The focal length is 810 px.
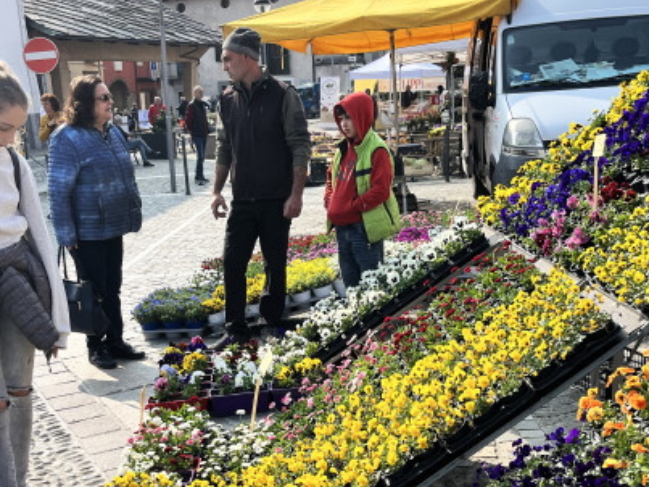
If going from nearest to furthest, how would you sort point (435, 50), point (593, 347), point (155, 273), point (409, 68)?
1. point (593, 347)
2. point (155, 273)
3. point (435, 50)
4. point (409, 68)

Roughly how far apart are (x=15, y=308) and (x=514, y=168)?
6.21 m

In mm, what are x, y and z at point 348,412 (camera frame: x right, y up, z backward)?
(97, -686, -3312)

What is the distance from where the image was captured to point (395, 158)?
33.7ft

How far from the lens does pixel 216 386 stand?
4708 mm

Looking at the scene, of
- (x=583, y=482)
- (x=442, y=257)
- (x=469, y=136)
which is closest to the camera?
(x=583, y=482)

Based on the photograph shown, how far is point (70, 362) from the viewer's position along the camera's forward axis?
5.74 metres

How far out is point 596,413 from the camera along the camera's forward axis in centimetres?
261

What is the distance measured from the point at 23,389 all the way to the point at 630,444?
2299 mm

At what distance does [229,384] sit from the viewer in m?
4.71

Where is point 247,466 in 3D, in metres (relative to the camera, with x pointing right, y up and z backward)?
(-0.34, -0.98, -3.55)

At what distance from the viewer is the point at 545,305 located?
3352mm

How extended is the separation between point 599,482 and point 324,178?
12853 millimetres

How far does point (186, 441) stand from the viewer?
3800 mm

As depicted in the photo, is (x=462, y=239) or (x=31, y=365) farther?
(x=462, y=239)

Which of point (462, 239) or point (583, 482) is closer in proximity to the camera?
point (583, 482)

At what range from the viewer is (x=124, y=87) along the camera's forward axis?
41.0 meters

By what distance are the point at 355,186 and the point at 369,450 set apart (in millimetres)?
2544

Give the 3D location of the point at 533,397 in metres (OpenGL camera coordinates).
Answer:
(0.75, -0.55, -2.97)

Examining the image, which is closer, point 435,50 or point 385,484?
point 385,484

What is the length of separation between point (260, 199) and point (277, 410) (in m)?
1.45

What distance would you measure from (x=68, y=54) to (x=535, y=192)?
2306cm

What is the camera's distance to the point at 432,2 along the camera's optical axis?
9056mm
